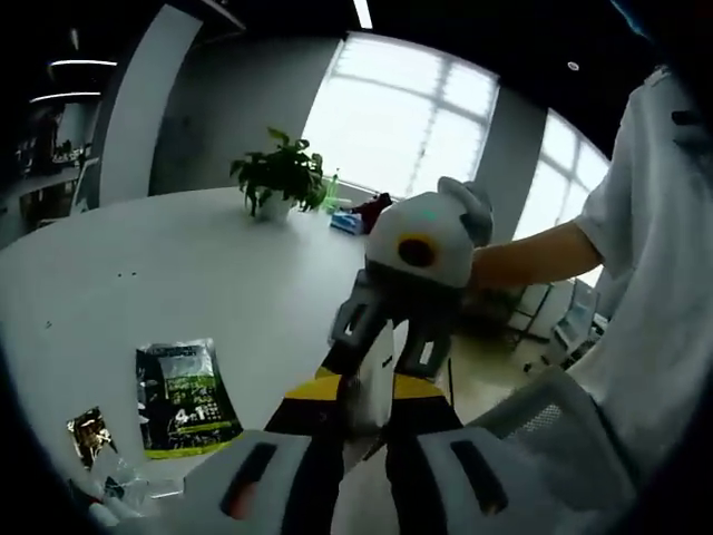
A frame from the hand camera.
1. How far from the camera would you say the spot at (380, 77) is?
Roughly 183.2 cm.
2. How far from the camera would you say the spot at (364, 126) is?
Roughly 204.9 cm.
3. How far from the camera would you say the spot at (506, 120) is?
Roughly 174.4 cm.
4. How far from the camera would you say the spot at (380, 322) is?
Roughly 17.3 cm.
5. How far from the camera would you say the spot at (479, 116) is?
Roughly 182.6 cm.
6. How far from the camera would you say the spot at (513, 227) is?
Roughly 210.1 cm.
